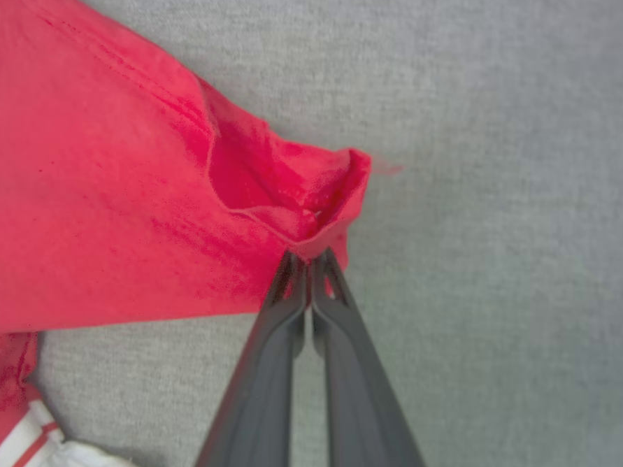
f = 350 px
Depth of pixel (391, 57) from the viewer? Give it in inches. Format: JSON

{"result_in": 5.1}

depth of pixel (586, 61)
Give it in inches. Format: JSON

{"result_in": 4.9}

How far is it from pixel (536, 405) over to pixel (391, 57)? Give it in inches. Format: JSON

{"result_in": 5.6}

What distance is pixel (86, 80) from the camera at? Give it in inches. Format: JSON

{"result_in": 5.3}

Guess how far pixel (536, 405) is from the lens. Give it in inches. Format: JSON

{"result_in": 5.0}

